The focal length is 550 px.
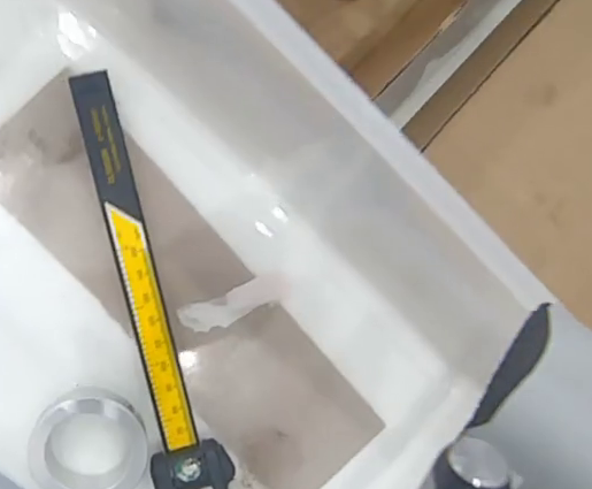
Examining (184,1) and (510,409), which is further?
(184,1)

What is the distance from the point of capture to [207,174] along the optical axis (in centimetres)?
23.7

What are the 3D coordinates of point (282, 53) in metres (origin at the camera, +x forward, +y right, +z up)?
(0.150, -0.004, 0.049)

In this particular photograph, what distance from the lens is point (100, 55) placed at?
0.222 m

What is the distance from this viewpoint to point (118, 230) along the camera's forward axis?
0.709ft

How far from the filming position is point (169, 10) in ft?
0.554

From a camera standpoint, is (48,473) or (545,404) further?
(48,473)

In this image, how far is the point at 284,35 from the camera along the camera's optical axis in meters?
0.149

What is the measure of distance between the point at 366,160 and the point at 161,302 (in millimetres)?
103

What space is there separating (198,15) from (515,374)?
0.407 feet

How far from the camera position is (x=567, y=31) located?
0.963ft

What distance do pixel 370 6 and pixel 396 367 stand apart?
161mm

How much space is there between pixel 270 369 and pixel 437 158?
122mm

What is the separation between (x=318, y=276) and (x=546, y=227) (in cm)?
11.7

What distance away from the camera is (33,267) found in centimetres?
21.4

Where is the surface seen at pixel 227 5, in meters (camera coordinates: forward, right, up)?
(0.147, -0.018, 0.061)

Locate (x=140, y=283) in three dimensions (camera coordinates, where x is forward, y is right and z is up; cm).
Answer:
(21.8, -6.2, -1.5)

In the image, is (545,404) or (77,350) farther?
(77,350)

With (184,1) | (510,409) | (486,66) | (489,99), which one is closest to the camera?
(510,409)

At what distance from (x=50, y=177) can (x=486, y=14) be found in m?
0.170

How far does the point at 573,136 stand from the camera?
29.5cm

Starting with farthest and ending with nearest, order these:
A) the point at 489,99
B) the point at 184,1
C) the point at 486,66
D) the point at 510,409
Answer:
1. the point at 489,99
2. the point at 486,66
3. the point at 184,1
4. the point at 510,409

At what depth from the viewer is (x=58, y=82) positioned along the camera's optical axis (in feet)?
0.714
